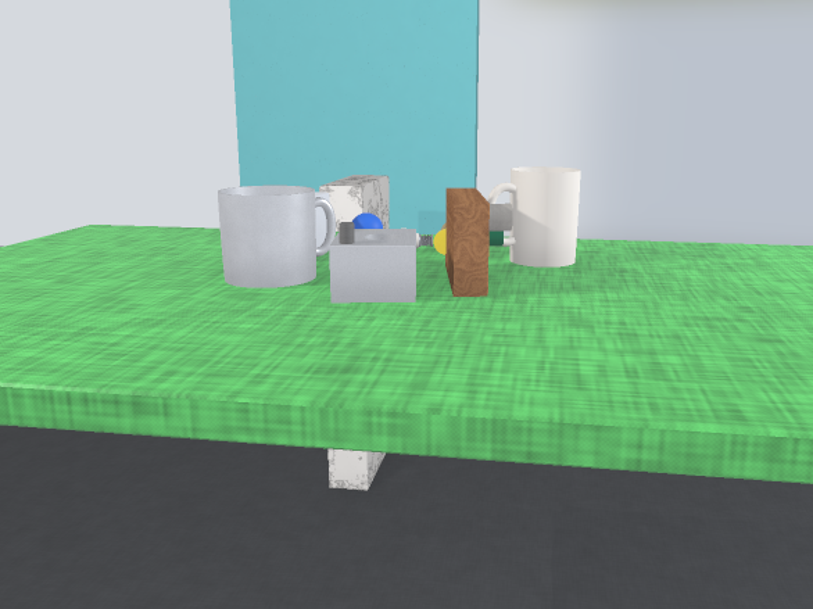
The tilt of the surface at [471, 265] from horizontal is 90°.
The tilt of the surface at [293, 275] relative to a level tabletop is 88°.
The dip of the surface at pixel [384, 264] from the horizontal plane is 90°.
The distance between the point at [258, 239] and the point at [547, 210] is 31 cm.
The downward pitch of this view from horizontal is 15°.
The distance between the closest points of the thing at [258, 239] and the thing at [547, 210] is 17 cm.
